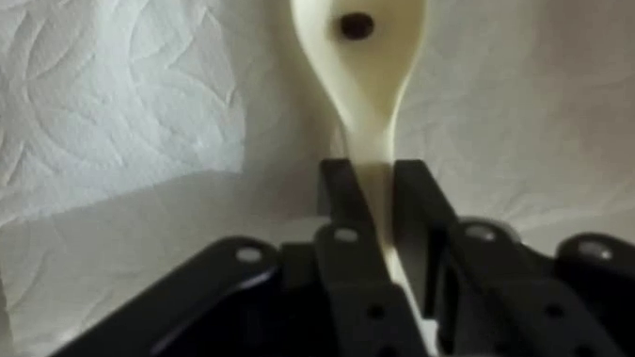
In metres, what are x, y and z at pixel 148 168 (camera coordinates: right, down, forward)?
(-0.044, -0.003, 0.177)

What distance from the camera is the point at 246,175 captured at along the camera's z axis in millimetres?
180

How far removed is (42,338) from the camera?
170 millimetres

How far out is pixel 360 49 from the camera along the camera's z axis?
172 millimetres

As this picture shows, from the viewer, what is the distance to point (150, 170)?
177 mm

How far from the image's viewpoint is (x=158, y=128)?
17.7 cm

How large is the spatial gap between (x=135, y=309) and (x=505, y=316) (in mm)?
54

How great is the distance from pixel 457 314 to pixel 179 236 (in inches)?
3.06

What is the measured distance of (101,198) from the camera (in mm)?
175

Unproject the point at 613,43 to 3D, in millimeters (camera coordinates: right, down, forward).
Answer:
(81, -37, 196)

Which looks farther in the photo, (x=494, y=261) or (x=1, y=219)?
(x=1, y=219)

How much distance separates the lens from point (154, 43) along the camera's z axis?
17.8cm

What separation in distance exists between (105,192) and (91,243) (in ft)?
0.044

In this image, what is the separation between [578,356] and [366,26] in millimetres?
102

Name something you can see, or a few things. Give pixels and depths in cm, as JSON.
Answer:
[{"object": "spoon", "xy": [367, 84], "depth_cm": 17.0}]

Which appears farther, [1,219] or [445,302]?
[1,219]

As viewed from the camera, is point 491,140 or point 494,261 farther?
point 491,140

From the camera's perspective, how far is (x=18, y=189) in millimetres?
171
